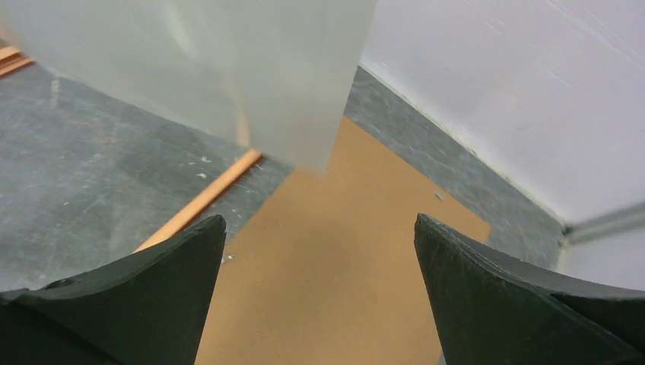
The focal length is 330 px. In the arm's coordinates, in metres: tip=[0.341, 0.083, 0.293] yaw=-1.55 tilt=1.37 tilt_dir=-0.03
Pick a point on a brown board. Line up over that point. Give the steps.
Brown board: pixel (321, 303)
Going straight down, the gripper lands at: (256, 302)
Error right in the image ≈ 0.081 m
Error up in the image ≈ 0.001 m
Image right, in the arm's axes = (cos(yaw), sin(yaw)) = (cos(-1.55), sin(-1.55)) = (0.021, -1.000)
Image up, in the arm's axes = (-sin(yaw), cos(yaw)) = (1.000, 0.021)
Move = error right * image right + error up * image up = 0.081 * (0.021, -1.000) + 0.001 * (1.000, 0.021) = (0.003, -0.081) m
Target = tip + move = (0.341, 0.083) + (0.003, -0.081) = (0.344, 0.002) m
Length of the move = sqrt(0.003^2 + (-0.081)^2) = 0.081 m
Already lined up (within 0.02 m)? 0.081 >= 0.02, so no
